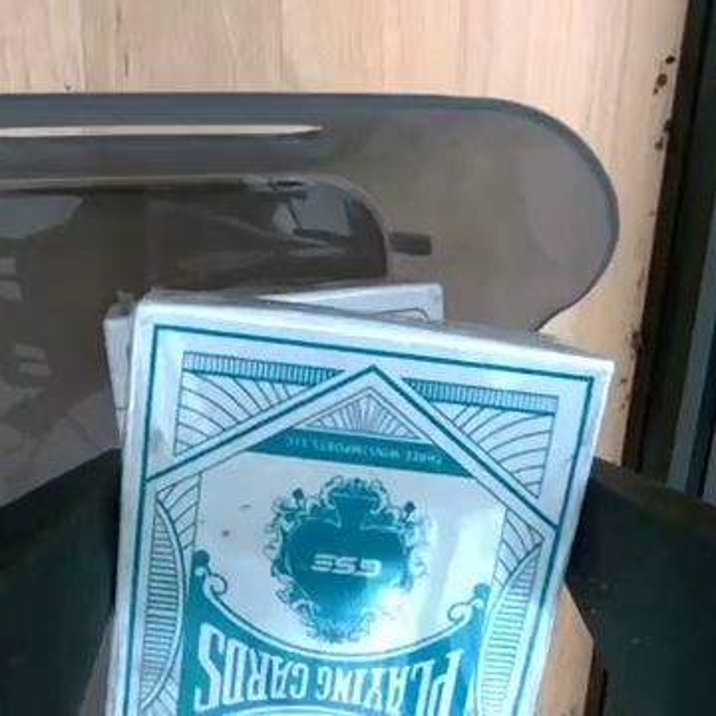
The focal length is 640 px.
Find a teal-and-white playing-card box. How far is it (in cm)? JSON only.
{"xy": [360, 448], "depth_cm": 8.7}
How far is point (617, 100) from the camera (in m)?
0.18
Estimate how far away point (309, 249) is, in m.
0.17
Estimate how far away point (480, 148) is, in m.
0.18
